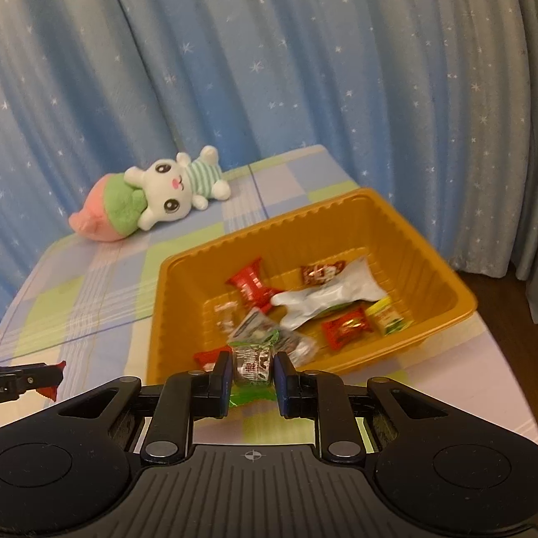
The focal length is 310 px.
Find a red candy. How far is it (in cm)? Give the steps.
Location: (256, 295)
Edges: (243, 268), (270, 307)
Apparent size = √((270 - 243)² + (307 - 268)²) = 47 px
True size ≈ 5.5 cm
Depth = focal length · true size / apparent size = 310 · 5.5 / 47 = 36.3 cm
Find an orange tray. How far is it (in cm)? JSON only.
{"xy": [356, 224], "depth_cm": 36.1}
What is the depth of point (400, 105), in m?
0.667
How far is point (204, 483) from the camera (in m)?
0.047
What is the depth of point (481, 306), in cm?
102.9
